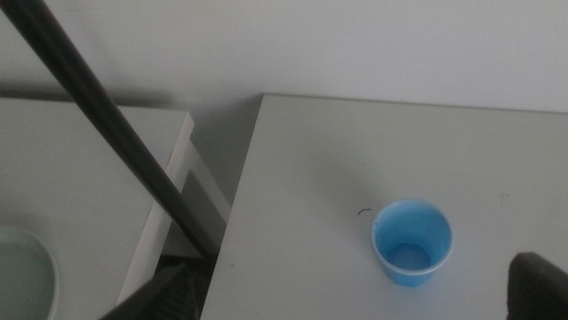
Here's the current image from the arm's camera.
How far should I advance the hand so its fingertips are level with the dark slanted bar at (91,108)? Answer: 8.4 inches
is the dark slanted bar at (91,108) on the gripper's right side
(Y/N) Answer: N
